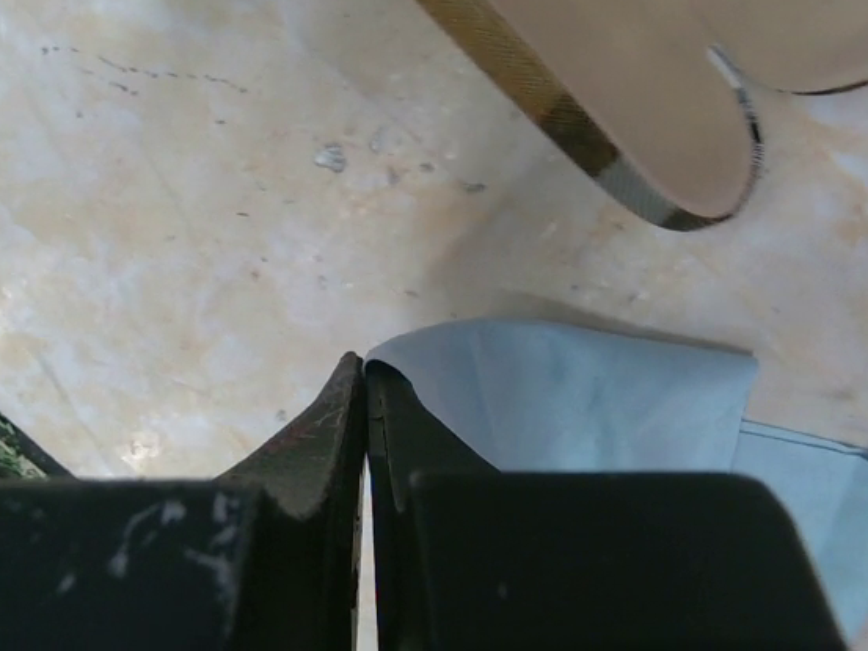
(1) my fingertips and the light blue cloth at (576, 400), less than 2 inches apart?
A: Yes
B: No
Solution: B: No
